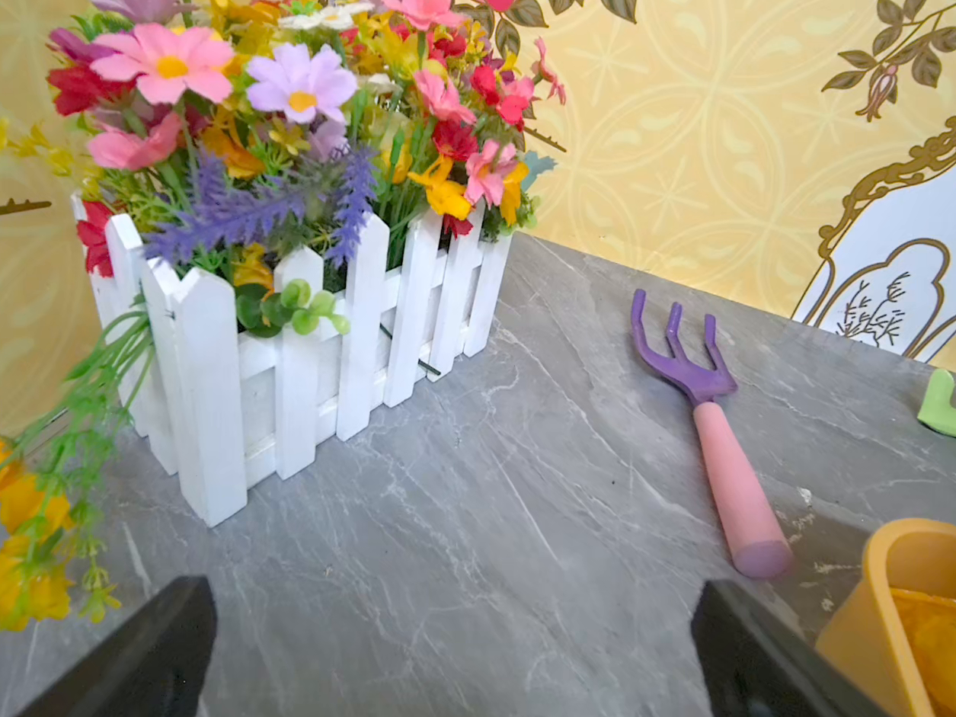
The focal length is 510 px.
The along-axis distance from the fingertips to the purple fork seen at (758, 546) works out to 10.7 centimeters.
Straight-line range from the fingertips to the white flower box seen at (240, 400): 12.9 centimeters.
Aligning the TCP with the purple fork requires a shift to the right.
